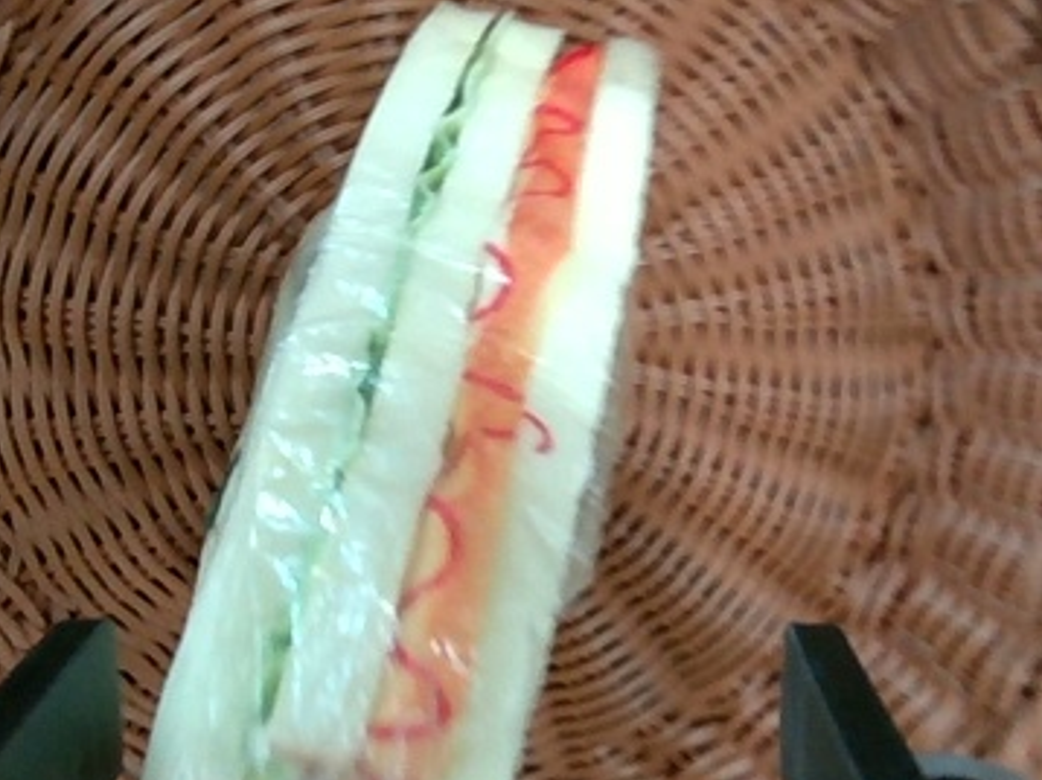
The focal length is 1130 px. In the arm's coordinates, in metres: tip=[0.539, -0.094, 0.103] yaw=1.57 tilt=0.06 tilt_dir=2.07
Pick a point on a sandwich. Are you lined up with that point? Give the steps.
Sandwich: pixel (446, 438)
Spot straight below the gripper: (459, 638)
Gap right in the image ≈ -0.002 m
Gap up in the image ≈ 0.028 m
Image right, in the arm's axes = (cos(yaw), sin(yaw)) = (cos(1.57), sin(1.57)) = (0.001, 1.000)
Image up, in the arm's axes = (-sin(yaw), cos(yaw)) = (-1.000, 0.001)
Move = gap right * image right + gap up * image up = -0.002 * (0.001, 1.000) + 0.028 * (-1.000, 0.001) = (-0.028, -0.002) m
New position = tip + move = (0.539, -0.094) + (-0.028, -0.002) = (0.511, -0.096) m
Length of the move = sqrt((-0.028)^2 + (-0.002)^2) = 0.028 m
Lined up (within 0.02 m)? 0.028 >= 0.02, so no
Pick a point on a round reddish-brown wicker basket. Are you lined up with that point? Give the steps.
Round reddish-brown wicker basket: pixel (915, 144)
Spot straight below the gripper: (459, 638)
Gap right in the image ≈ 0.098 m
Gap up in the image ≈ 0.068 m
Image right, in the arm's axes = (cos(yaw), sin(yaw)) = (cos(1.57), sin(1.57)) = (0.001, 1.000)
Image up, in the arm's axes = (-sin(yaw), cos(yaw)) = (-1.000, 0.001)
Move = gap right * image right + gap up * image up = 0.098 * (0.001, 1.000) + 0.068 * (-1.000, 0.001) = (-0.068, 0.098) m
New position = tip + move = (0.539, -0.094) + (-0.068, 0.098) = (0.471, 0.004) m
Length of the move = sqrt((-0.068)^2 + 0.098^2) = 0.119 m
Lined up (within 0.02 m)? 0.119 >= 0.02, so no
